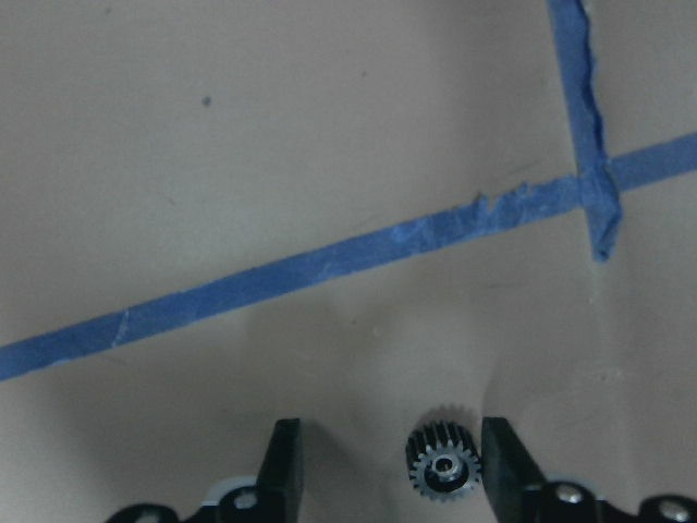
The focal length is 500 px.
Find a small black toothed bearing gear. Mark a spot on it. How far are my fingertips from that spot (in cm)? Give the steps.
Where the fingertips would meet: pixel (390, 444), depth: about 16.0 cm
Small black toothed bearing gear: pixel (443, 465), depth: about 15.5 cm
Forward = object depth - fingertip depth = 15.5 - 16.0 = -0.5 cm
Right of the fingertips: about 1.6 cm
Down from the fingertips: about 0.5 cm
Total distance = sqrt(forward^2 + right^2 + down^2) = sqrt((-0.5)^2 + 1.6^2 + 0.5^2) = 1.7 cm
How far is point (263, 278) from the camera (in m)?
0.143
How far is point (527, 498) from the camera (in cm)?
11.6
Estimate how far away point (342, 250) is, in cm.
14.1
